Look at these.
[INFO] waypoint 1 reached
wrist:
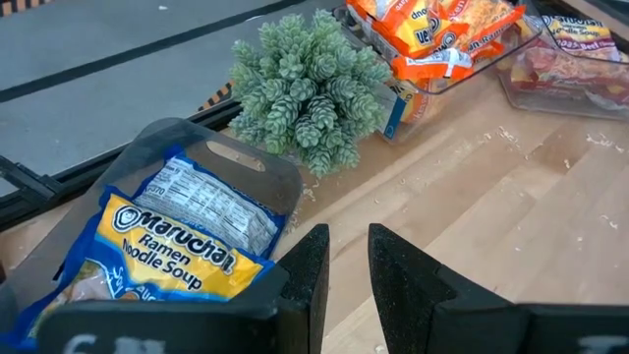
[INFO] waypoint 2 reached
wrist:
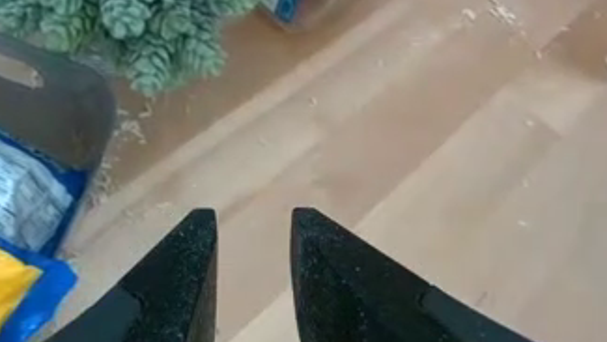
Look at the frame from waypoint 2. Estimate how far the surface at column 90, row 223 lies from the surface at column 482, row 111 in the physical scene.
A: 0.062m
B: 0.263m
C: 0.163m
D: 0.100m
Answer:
B
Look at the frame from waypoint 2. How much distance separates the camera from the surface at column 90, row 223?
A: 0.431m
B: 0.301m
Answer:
B
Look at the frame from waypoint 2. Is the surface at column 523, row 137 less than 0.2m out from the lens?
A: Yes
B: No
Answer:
B
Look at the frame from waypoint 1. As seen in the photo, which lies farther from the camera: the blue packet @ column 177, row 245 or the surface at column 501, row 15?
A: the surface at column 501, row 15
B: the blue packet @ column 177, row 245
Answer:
A
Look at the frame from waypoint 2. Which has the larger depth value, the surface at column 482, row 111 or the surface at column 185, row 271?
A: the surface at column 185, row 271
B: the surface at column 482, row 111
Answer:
B
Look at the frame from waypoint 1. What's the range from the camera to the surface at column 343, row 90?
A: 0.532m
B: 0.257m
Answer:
B
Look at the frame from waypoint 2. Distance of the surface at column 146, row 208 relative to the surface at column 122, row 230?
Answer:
0.018m
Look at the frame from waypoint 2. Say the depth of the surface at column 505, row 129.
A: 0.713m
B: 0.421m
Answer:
B
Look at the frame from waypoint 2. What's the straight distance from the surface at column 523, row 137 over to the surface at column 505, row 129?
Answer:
0.013m
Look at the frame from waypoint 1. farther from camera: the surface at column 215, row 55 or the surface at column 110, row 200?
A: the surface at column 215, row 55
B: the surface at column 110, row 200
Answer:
A
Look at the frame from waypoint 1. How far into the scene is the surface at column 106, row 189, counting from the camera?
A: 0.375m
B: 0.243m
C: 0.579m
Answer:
B
